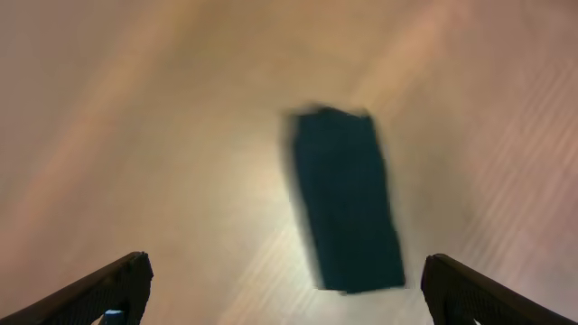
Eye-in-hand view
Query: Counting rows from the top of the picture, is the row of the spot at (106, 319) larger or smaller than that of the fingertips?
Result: larger
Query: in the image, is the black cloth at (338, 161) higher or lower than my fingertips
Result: higher
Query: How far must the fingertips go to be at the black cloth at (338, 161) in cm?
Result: 26.0
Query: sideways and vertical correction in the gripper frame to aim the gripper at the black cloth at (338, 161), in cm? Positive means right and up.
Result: 5.9, -7.2
